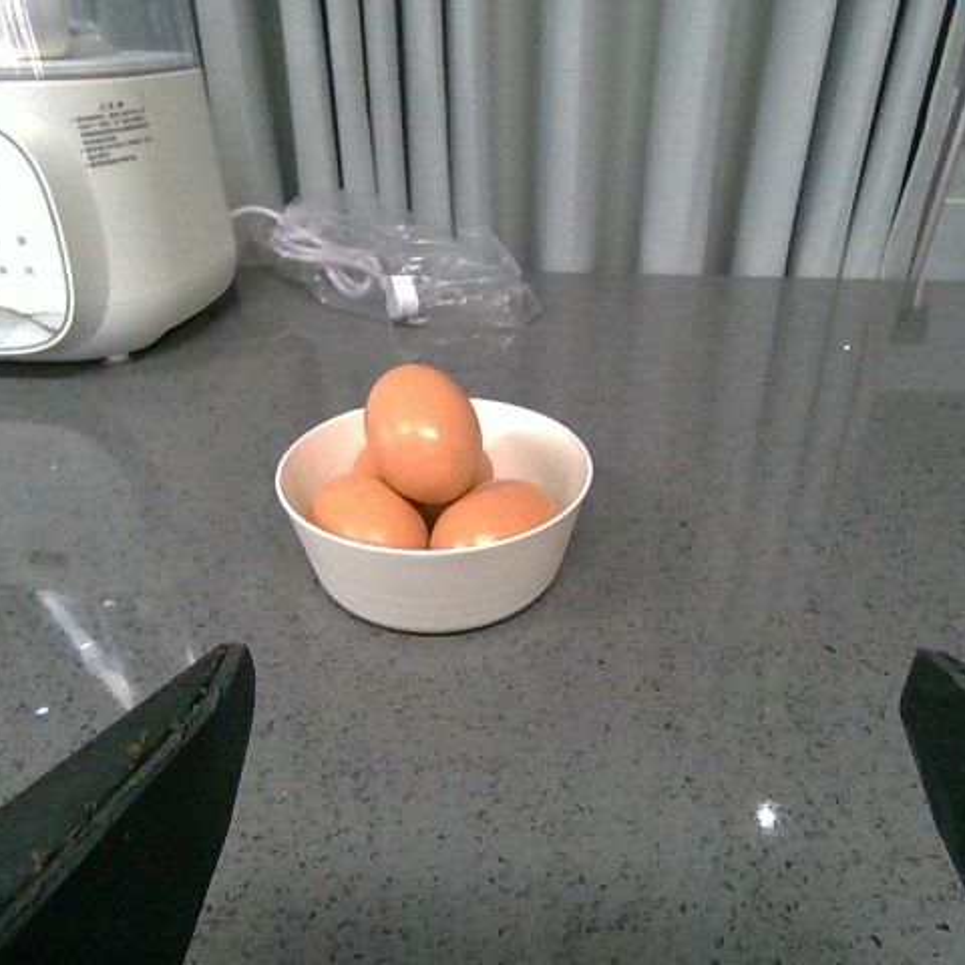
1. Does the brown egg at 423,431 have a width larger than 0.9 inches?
yes
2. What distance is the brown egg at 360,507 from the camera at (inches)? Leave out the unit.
11.3
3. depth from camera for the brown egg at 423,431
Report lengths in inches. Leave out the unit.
11.4
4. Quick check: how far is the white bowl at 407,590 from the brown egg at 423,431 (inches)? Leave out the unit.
2.3
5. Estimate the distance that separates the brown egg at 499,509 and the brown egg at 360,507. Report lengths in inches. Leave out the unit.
2.0
